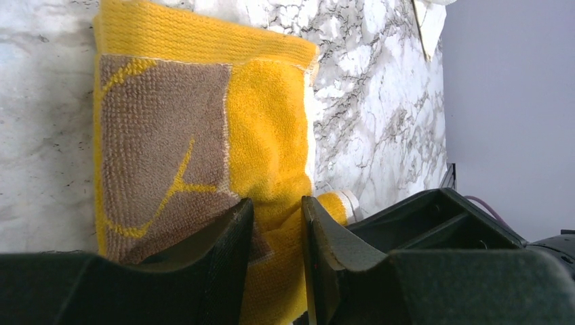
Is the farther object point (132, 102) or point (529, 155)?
point (529, 155)

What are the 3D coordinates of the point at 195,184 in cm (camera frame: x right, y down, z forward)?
(-3.8, 0.7, 12.0)

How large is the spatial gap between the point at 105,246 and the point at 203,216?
0.036m

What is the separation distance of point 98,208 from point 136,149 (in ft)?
0.079

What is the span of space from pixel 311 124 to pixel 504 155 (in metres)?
0.635

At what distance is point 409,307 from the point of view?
0.101 feet

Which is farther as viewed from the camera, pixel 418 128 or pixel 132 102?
pixel 418 128

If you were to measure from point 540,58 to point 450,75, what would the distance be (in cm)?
15.1

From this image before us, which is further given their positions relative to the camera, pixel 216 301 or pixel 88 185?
pixel 88 185

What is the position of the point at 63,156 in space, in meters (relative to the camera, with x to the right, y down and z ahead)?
(-0.074, -0.003, 0.095)

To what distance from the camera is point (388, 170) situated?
354 millimetres

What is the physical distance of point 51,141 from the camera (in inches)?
3.64

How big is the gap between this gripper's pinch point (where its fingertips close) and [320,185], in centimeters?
8.4

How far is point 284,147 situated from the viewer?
0.507ft

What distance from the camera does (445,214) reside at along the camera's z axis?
166 millimetres

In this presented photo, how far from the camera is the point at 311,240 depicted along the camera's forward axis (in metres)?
0.100

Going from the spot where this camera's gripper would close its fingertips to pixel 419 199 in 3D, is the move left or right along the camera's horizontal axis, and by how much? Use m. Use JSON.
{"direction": "right", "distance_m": 0.082}

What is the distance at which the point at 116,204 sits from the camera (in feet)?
0.329

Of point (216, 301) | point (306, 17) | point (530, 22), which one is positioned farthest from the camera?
point (530, 22)

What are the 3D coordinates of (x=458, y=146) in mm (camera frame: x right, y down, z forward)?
(401, -47, 695)

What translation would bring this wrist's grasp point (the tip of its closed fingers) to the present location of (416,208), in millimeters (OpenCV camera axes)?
(81, 6, 21)

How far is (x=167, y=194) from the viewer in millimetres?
112

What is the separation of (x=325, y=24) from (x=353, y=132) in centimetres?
9.7

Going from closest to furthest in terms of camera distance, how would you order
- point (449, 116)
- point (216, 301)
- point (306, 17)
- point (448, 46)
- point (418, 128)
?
point (216, 301) → point (306, 17) → point (418, 128) → point (448, 46) → point (449, 116)

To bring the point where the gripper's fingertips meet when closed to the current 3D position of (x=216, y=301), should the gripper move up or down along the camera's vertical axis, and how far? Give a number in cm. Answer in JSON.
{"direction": "down", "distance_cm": 1.8}

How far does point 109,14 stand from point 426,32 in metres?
0.493

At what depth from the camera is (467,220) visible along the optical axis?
0.154 meters
